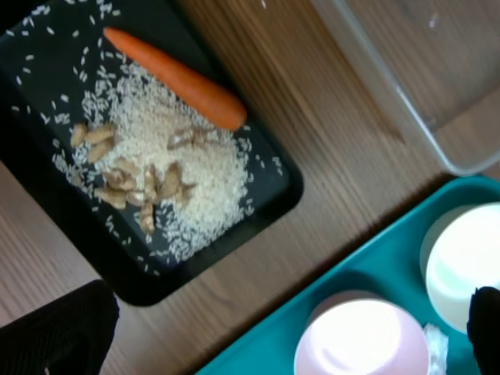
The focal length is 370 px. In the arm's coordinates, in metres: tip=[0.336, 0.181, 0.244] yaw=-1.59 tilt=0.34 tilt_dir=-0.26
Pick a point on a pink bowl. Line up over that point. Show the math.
Pink bowl: at (363, 338)
Going straight down, the gripper lands at: (269, 173)
Offset right in the image: about 0.091 m
Offset up in the image: about -0.163 m
Image right, in the arm's axes = (cos(yaw), sin(yaw)) = (cos(-1.59), sin(-1.59)) = (-0.019, -1.000)
Image up, in the arm's axes = (-sin(yaw), cos(yaw)) = (1.000, -0.019)
Move = offset right * image right + offset up * image up = 0.091 * (-0.019, -1.000) + (-0.163) * (1.000, -0.019) = (-0.165, -0.088) m
New position = tip + move = (0.336, 0.181) + (-0.165, -0.088) = (0.171, 0.093) m
Distance to move = sqrt((-0.165)^2 + (-0.088)^2) = 0.187 m
Lined up to begin with (within 0.02 m)? 0.187 >= 0.02, so no
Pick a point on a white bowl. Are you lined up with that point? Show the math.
White bowl: at (490, 242)
Going straight down, the gripper lands at: (269, 173)
Offset right in the image: about 0.209 m
Offset up in the image: about -0.065 m
Image right, in the arm's axes = (cos(yaw), sin(yaw)) = (cos(-1.59), sin(-1.59)) = (-0.019, -1.000)
Image up, in the arm's axes = (-sin(yaw), cos(yaw)) = (1.000, -0.019)
Move = offset right * image right + offset up * image up = 0.209 * (-0.019, -1.000) + (-0.065) * (1.000, -0.019) = (-0.069, -0.208) m
New position = tip + move = (0.336, 0.181) + (-0.069, -0.208) = (0.267, -0.027) m
Distance to move = sqrt((-0.069)^2 + (-0.208)^2) = 0.219 m
Lined up (within 0.02 m)? 0.219 >= 0.02, so no
